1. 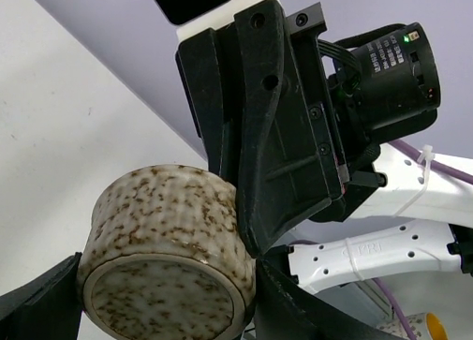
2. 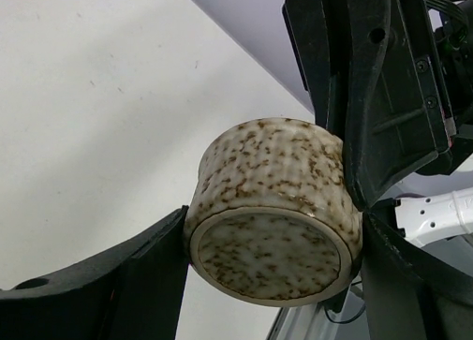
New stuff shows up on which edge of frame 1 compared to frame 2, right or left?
right
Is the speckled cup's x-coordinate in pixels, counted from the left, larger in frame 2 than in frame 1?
yes
